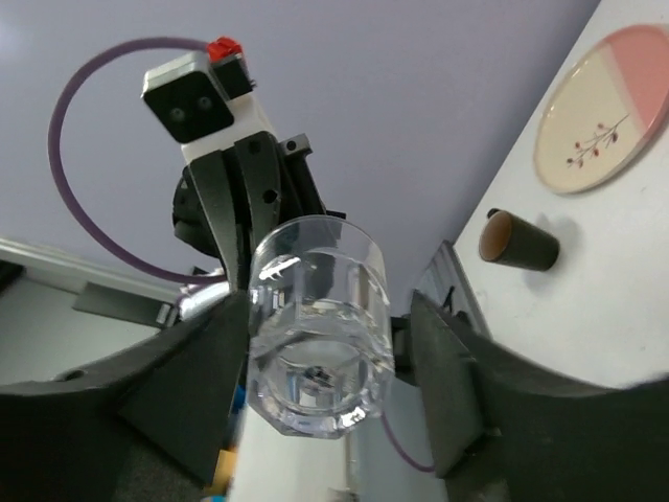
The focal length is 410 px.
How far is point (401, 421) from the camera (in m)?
0.789
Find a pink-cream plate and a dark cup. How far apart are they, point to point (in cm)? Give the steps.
Pink-cream plate: pixel (604, 112), depth ≈ 49.7 cm
Dark cup: pixel (512, 241), depth ≈ 49.0 cm
Difference in the image plane ≈ 19.6 cm
Depth difference = 49.7 − 49.0 = 0.7 cm
Total distance = √(difference in the image plane² + depth difference²) = √(19.6² + 0.7²) = 19.6 cm
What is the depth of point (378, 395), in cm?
13.3
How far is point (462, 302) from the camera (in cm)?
68.8
